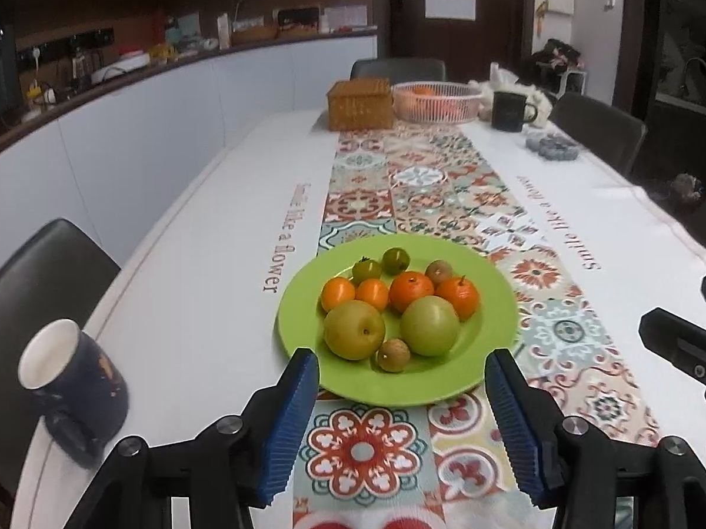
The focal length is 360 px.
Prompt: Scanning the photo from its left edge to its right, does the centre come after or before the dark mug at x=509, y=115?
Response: before

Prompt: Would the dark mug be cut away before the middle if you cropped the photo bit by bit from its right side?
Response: yes

